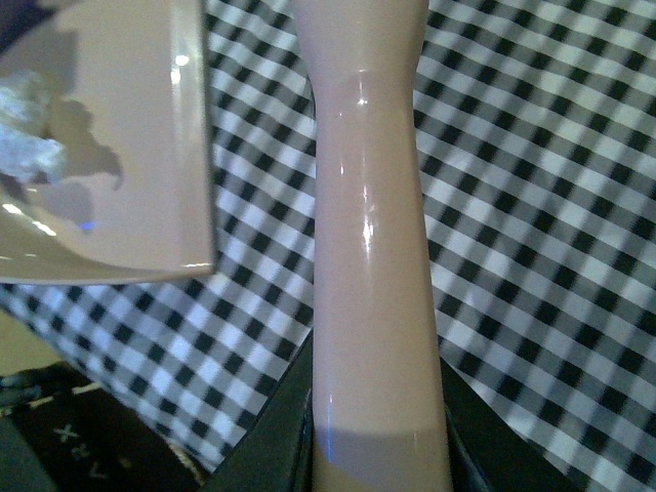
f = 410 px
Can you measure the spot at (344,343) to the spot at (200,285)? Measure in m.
0.16
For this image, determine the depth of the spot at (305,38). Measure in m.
0.10
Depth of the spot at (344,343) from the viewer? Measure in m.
0.07
